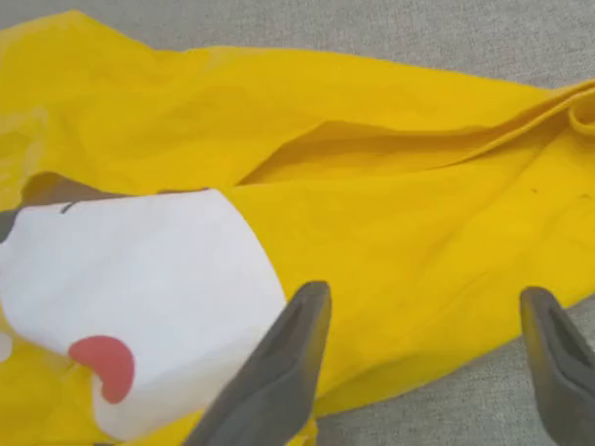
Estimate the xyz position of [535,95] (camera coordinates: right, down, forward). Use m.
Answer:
(0.076, -0.042, 0.146)

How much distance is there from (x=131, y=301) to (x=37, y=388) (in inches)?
2.09

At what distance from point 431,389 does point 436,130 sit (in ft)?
0.265

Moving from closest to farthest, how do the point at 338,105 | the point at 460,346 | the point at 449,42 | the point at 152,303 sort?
the point at 460,346
the point at 152,303
the point at 338,105
the point at 449,42

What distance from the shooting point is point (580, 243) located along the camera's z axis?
120mm

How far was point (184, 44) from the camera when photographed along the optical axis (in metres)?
0.250

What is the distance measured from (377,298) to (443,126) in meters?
0.061

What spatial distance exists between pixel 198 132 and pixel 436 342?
114 mm

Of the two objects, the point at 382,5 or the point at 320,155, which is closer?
the point at 320,155

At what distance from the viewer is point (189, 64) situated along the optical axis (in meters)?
0.212

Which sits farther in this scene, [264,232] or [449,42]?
[449,42]

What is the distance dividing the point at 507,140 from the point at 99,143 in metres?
0.145

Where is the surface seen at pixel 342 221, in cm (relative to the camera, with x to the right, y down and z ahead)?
(1.4, -0.1, 14.6)

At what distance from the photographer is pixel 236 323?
138mm

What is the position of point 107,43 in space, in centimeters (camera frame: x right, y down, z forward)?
(-7.9, -7.7, 23.1)

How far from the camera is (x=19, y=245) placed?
0.170m

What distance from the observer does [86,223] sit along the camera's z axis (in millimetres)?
165

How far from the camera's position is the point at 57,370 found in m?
0.169

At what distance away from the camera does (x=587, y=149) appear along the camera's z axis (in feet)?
0.441

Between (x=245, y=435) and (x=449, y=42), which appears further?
(x=449, y=42)

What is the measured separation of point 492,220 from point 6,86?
8.22 inches

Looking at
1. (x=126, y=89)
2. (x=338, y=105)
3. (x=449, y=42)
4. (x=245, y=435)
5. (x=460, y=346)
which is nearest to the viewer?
(x=245, y=435)

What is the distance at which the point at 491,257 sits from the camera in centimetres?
12.8
